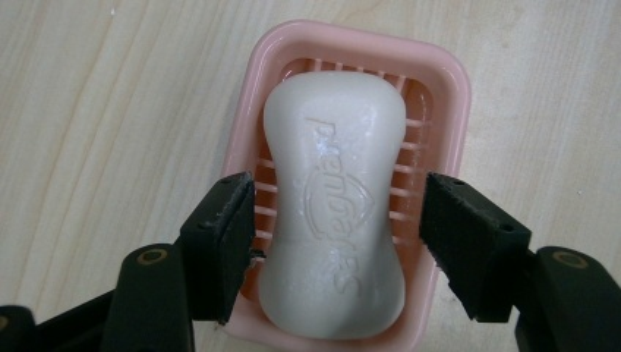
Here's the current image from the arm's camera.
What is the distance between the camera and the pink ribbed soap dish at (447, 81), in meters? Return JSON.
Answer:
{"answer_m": 0.119}
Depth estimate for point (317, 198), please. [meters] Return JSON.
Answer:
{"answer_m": 0.101}
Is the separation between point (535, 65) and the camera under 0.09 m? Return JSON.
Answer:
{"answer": false}
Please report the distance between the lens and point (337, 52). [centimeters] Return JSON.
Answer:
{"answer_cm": 12.5}
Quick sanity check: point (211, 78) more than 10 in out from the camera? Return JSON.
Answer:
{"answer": false}
